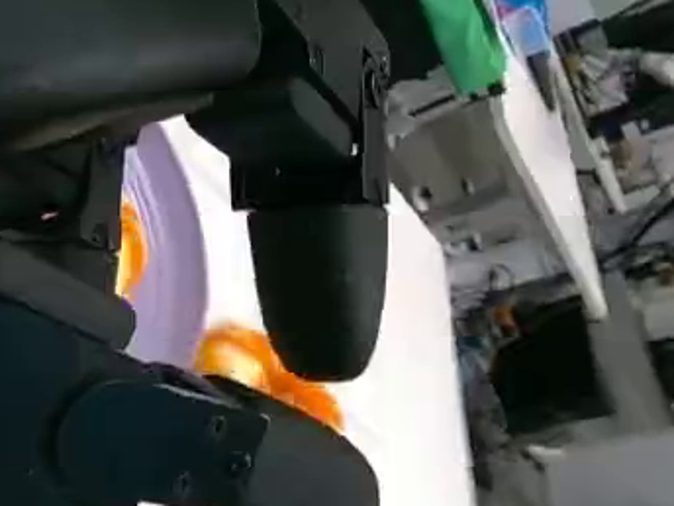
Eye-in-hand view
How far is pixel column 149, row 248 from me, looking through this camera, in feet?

Around 1.3 feet

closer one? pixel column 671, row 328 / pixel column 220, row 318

Pixel column 220, row 318

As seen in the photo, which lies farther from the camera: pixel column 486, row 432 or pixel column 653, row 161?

Pixel column 653, row 161

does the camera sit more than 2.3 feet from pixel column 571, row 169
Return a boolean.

True

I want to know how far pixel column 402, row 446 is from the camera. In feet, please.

Around 2.1 feet

